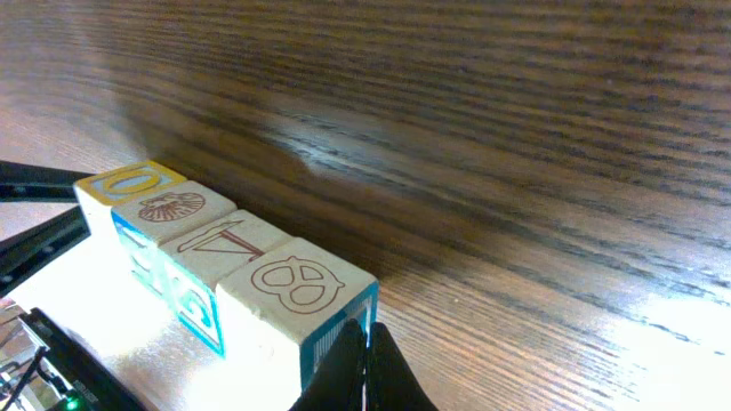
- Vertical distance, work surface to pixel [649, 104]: 0.0 centimetres.
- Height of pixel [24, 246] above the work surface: 4.9 centimetres.
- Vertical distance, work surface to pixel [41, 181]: 3.7 centimetres.
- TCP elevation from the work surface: 2.0 centimetres.
